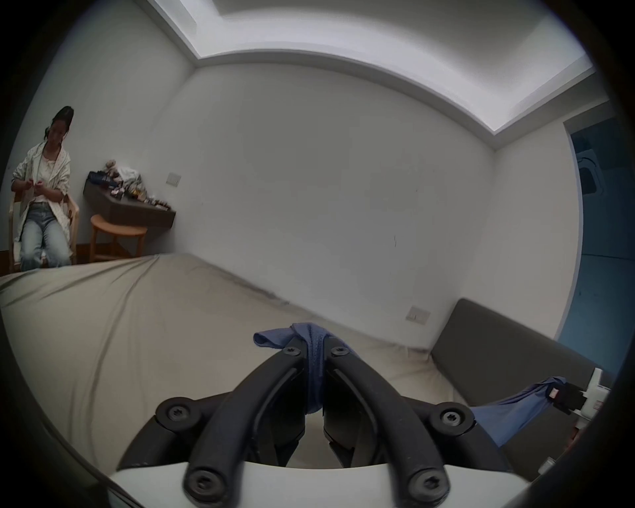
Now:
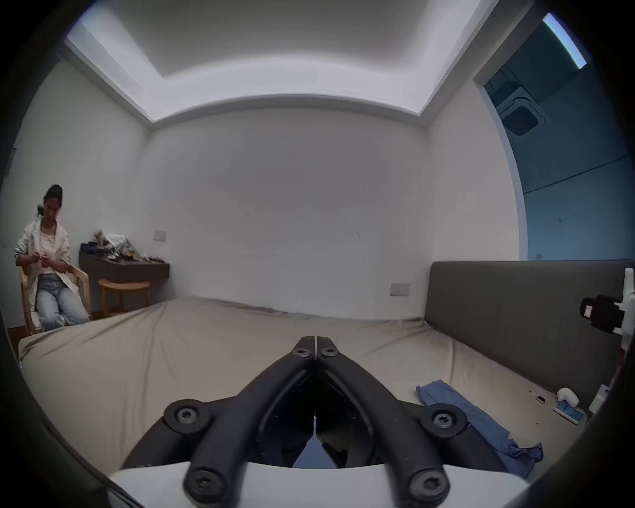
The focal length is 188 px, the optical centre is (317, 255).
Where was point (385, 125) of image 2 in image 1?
[455, 130]
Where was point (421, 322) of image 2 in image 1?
[426, 356]
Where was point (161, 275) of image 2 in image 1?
[165, 223]
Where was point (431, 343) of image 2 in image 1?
[432, 389]
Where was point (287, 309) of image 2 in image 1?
[291, 300]
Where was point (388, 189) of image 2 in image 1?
[442, 201]
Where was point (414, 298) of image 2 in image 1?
[428, 328]
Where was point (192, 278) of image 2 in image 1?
[196, 235]
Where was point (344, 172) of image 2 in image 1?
[400, 165]
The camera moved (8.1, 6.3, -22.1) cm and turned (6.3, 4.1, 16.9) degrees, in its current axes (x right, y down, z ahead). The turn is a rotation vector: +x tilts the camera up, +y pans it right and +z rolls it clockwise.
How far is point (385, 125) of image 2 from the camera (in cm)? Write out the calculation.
Same point in image 1: (455, 130)
Lens distortion: too large to triangulate
Estimated depth ≈ 146.2 cm
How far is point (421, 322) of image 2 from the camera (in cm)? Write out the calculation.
Same point in image 1: (426, 356)
Lens distortion: too large to triangulate
Estimated depth ≈ 131.3 cm
